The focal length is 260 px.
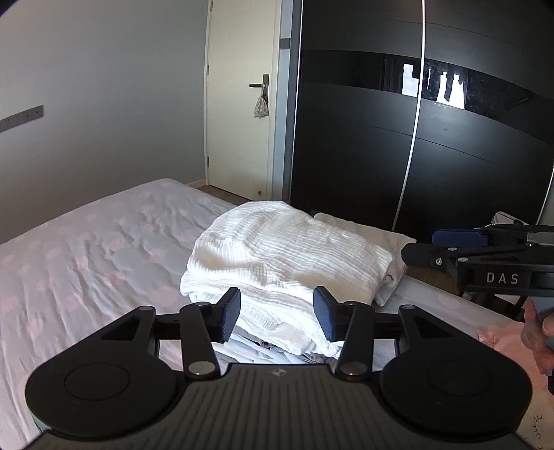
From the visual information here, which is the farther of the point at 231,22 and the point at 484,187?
the point at 231,22

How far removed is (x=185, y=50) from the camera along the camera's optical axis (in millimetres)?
1706

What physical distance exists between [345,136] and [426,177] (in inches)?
23.19

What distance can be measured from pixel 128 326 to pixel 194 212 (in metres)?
0.934

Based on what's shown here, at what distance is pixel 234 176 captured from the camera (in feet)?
7.376

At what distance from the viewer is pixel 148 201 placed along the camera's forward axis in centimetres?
104.3

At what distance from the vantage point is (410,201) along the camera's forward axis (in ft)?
4.793

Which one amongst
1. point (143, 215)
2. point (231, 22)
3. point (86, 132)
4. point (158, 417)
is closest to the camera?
point (158, 417)

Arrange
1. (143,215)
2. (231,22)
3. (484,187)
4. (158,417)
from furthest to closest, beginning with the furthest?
(231,22), (484,187), (143,215), (158,417)

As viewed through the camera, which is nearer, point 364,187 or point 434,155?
point 434,155

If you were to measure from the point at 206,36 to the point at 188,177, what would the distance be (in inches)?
54.41

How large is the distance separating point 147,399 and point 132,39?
2.248 meters

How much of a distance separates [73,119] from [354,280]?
1.989 m

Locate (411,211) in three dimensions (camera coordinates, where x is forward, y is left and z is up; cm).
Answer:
(148.1, -84.6, 13.2)

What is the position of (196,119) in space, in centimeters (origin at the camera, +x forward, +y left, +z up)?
(211.8, 75.2, 103.4)

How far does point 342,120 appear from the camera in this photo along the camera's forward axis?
1536 millimetres

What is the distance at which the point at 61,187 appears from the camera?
4.400ft

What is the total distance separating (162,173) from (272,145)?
1001 mm

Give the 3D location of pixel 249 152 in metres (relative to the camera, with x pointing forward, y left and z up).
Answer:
(2.039, 0.244, 0.657)

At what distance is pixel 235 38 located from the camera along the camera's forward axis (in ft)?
5.390

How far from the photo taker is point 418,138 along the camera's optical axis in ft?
4.174

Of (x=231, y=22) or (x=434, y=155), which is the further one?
(x=231, y=22)

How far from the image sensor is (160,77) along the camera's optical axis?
1668 millimetres
